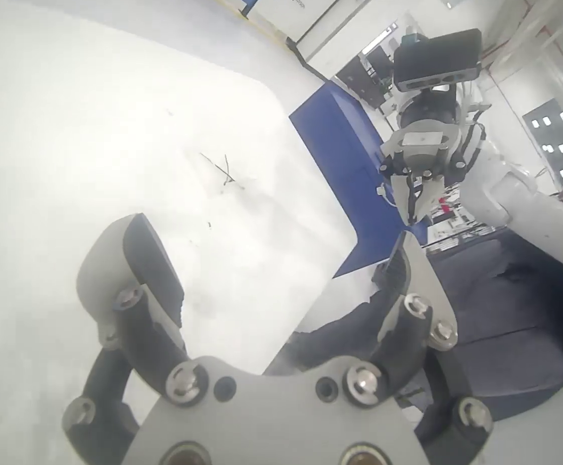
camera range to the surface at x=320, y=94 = 79.1 cm.
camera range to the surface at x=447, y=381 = 7.1 cm.
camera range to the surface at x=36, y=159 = 22.6 cm.
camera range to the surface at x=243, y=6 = 307.6 cm.
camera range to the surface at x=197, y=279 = 30.5 cm.
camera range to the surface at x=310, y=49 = 391.3 cm.
